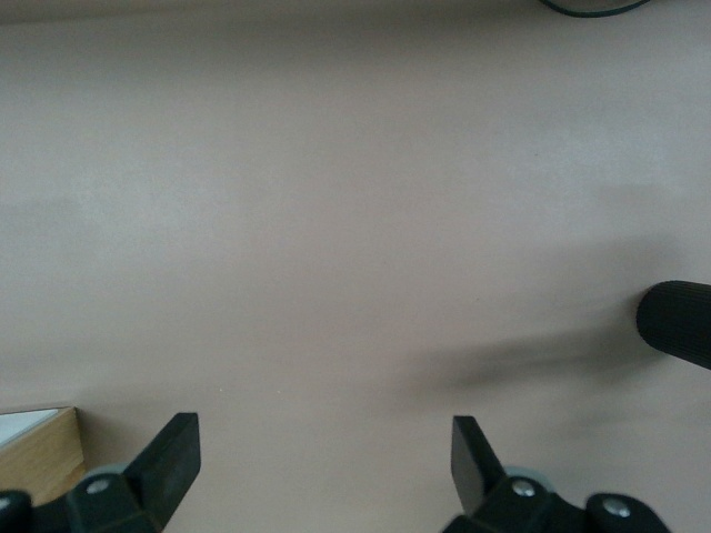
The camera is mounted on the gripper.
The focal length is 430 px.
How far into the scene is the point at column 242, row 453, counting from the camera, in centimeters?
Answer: 57.5 centimeters
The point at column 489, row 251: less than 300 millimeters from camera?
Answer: no
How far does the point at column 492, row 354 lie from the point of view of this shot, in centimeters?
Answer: 56.8 centimeters
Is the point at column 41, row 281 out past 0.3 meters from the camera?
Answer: yes
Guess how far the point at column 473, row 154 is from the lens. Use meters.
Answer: 0.544 meters
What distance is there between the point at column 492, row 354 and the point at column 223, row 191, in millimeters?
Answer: 408 millimeters
